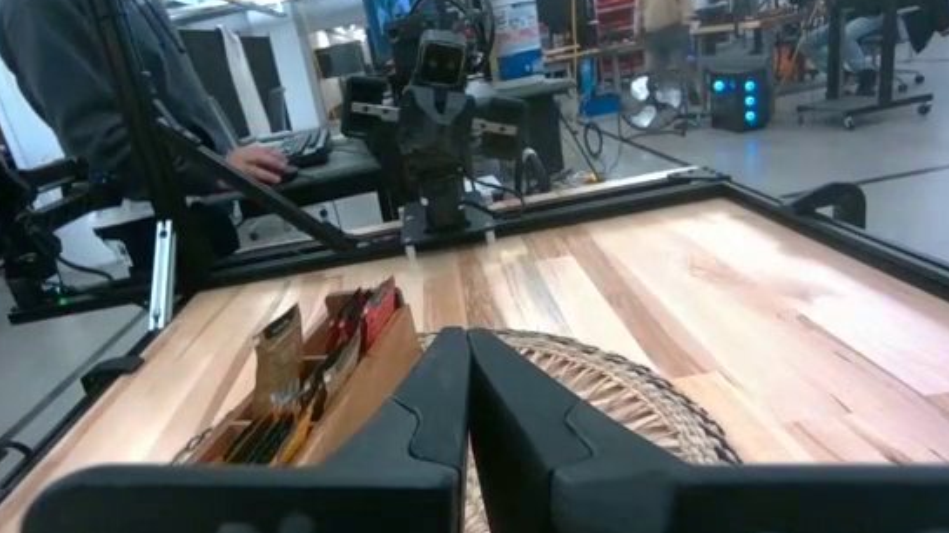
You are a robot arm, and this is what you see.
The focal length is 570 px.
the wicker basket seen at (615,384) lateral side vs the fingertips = right
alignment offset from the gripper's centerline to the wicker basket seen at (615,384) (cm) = 13.6 right / 17.6 down
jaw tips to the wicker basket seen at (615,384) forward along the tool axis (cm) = 24.9
